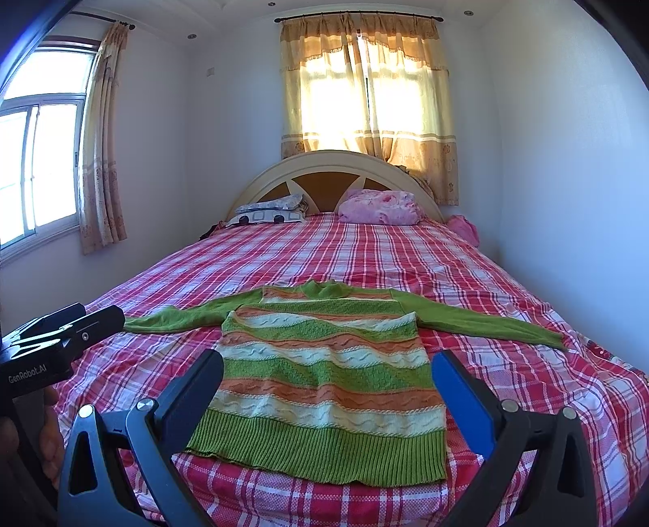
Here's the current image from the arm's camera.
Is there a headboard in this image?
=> Yes
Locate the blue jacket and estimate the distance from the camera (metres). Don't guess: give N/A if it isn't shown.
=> N/A
